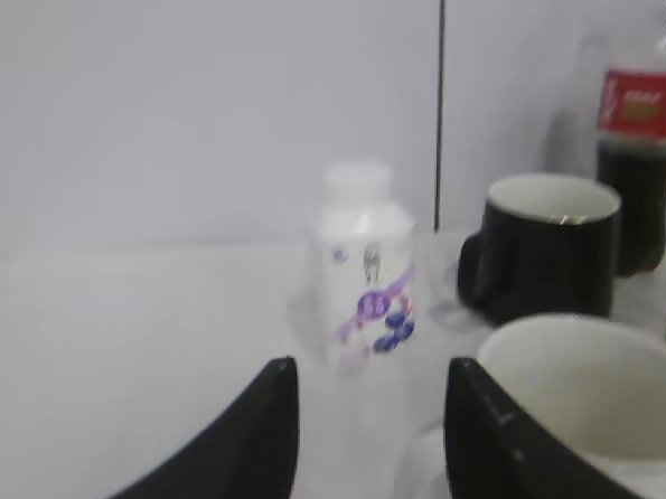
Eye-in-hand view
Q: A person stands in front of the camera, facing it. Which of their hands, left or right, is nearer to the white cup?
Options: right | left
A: left
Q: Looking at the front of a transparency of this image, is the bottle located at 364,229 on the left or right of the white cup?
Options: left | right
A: left
